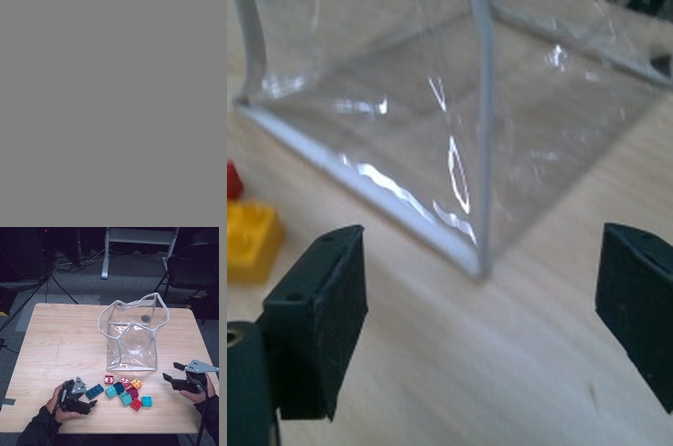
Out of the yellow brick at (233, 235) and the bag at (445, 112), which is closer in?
Closer: the yellow brick
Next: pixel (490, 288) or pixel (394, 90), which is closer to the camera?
Pixel (490, 288) is nearer the lens.
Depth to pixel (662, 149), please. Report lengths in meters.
0.261 meters.
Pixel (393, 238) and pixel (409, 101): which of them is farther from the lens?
That's pixel (409, 101).
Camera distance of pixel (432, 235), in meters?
Roughly 0.202 meters from the viewpoint.
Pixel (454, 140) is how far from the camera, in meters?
Close to 0.253 meters.
